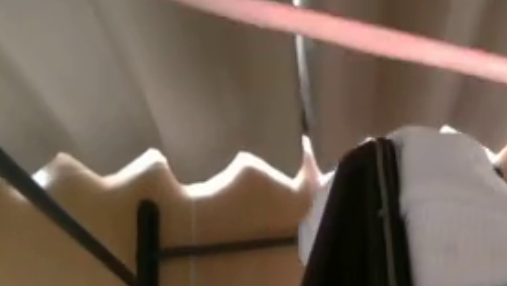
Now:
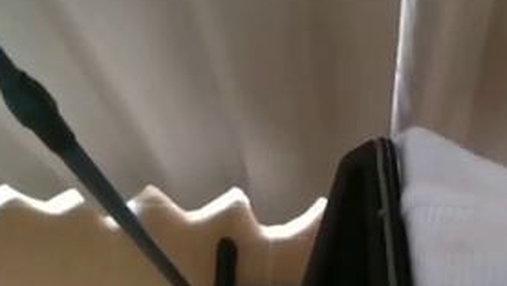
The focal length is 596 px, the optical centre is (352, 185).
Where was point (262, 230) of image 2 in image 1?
[183, 189]
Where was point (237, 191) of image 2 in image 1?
[154, 152]
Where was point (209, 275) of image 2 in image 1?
[131, 240]
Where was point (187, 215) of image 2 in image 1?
[103, 180]
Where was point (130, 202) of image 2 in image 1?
[40, 171]
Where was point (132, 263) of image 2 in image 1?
[49, 234]
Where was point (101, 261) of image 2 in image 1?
[15, 235]
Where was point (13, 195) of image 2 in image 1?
out of view
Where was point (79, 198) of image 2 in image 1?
out of view
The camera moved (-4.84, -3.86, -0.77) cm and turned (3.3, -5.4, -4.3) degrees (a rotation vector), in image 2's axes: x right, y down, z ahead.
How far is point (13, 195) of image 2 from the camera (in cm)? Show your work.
In image 1: out of view, so can't triangulate
Estimated depth ≈ 143.7 cm
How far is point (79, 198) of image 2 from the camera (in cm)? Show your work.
In image 1: out of view, so can't triangulate
Estimated depth ≈ 142.3 cm
